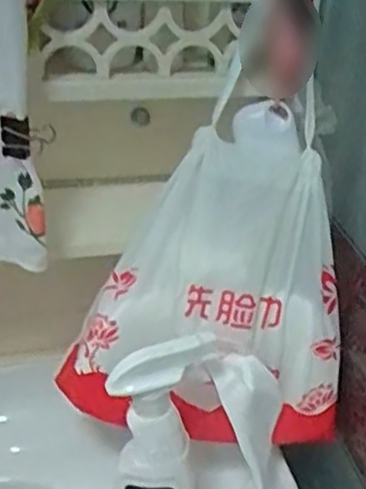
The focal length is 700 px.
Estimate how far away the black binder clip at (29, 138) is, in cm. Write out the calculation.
Endpoints: (0, 137), (56, 137)
Real size ≈ 4.4 cm
Size in the image = 56 - 0 = 56 px
Distance = focal length · real size / size in the image = 700 · 4.4 / 56 = 55.0 cm
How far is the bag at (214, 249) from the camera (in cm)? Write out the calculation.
Endpoints: (234, 60), (234, 441)
Real size ≈ 34.7 cm
Size in the image = 441 - 60 = 381 px
Distance = focal length · real size / size in the image = 700 · 34.7 / 381 = 63.8 cm
